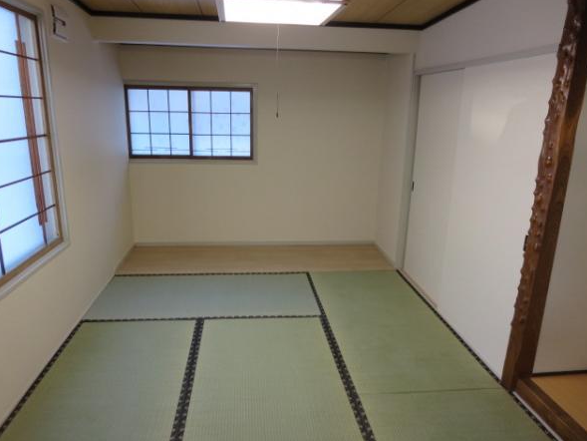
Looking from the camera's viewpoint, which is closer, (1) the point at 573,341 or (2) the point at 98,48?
(1) the point at 573,341

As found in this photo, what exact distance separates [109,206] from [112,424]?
2636mm

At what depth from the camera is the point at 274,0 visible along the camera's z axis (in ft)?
6.53

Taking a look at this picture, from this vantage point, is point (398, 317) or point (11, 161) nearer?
point (11, 161)

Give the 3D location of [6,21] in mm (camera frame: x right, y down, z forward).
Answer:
(-1802, -1248, 2649)

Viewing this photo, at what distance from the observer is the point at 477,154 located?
10.4ft

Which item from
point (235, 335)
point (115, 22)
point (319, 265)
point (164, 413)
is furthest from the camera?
point (319, 265)

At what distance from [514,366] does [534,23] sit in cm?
215

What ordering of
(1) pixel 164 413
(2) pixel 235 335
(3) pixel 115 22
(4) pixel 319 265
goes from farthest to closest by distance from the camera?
(4) pixel 319 265 → (3) pixel 115 22 → (2) pixel 235 335 → (1) pixel 164 413

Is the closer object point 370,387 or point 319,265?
point 370,387

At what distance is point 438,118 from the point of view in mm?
3961

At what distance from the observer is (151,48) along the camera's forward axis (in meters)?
4.98

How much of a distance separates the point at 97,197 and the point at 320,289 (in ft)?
7.82

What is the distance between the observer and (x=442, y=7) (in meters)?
3.52

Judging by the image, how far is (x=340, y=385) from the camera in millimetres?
2794

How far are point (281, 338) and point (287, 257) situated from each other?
6.54ft

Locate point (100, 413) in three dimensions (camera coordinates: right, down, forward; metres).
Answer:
(-1.13, 1.13, 2.48)

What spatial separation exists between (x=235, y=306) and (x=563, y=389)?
8.44ft

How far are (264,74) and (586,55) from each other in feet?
12.0

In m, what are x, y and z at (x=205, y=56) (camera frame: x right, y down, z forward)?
(-1.05, -1.96, 5.05)

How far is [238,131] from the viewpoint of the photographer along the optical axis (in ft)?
17.7

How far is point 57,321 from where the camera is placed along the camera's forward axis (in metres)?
3.14

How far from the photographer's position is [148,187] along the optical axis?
539cm
